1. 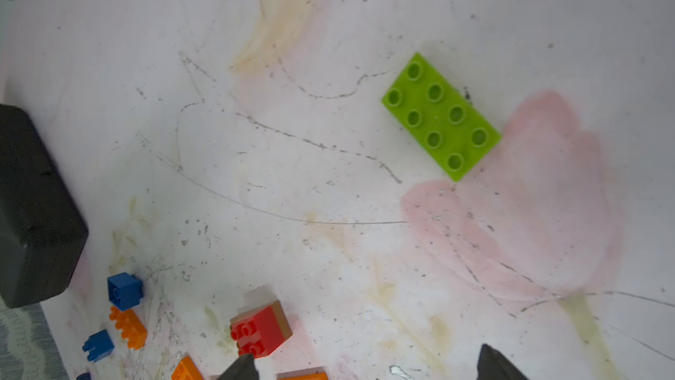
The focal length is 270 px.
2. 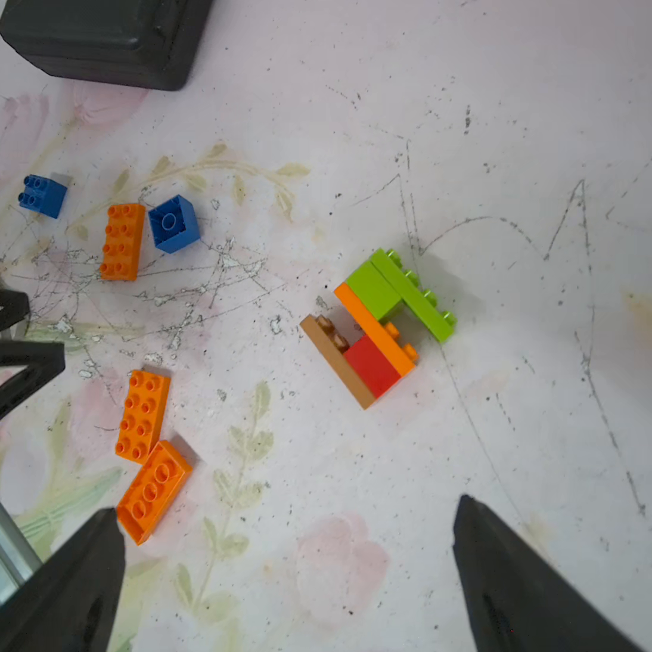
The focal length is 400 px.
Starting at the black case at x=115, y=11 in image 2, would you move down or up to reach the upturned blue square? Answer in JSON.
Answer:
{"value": "down"}
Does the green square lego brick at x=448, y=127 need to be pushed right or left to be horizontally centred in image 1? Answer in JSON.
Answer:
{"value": "left"}
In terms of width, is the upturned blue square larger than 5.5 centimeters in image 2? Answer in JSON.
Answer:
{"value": false}
